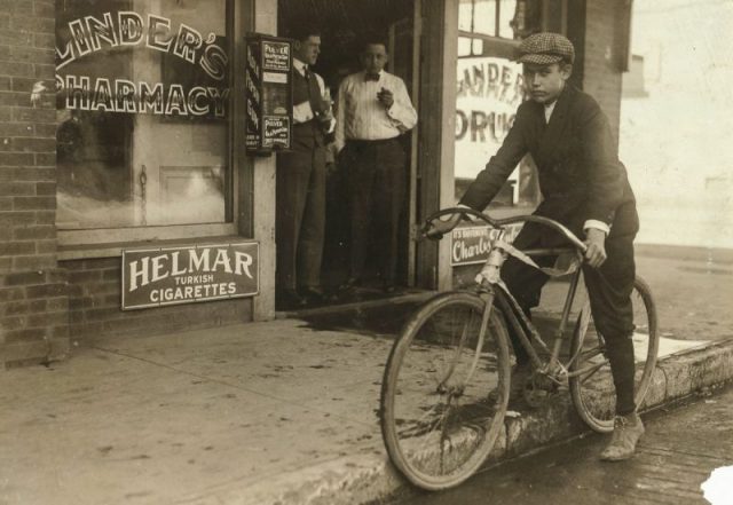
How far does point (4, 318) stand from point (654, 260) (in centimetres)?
865

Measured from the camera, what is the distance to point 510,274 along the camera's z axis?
5.14 meters

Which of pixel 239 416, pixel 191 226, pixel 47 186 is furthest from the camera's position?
pixel 191 226

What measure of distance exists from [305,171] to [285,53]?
4.23 ft

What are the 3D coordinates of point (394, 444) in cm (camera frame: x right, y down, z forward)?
(12, 81, 420)

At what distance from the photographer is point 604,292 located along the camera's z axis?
5066 millimetres

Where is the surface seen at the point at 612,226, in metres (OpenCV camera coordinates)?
(1.25, -0.13, 5.06)

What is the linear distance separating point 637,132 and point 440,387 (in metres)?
25.2

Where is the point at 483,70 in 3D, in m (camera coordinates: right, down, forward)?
(1.19, -1.84, 10.06)

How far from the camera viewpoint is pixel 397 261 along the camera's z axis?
9.27 m

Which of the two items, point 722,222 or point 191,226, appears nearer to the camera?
point 191,226

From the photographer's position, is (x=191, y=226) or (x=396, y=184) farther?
(x=396, y=184)

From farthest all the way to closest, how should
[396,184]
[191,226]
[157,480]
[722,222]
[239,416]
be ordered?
[722,222], [396,184], [191,226], [239,416], [157,480]

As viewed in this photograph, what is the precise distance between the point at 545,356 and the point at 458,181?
4.71m

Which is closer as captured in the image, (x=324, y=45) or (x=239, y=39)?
(x=239, y=39)

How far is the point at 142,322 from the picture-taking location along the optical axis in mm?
6668

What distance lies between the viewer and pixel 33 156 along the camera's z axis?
5.79 meters

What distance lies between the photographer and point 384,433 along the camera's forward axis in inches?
165

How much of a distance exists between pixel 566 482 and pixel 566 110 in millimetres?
1840

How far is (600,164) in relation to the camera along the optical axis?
193 inches

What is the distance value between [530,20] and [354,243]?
3.53m

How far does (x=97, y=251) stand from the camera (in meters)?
6.41

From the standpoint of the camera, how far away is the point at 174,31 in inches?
278
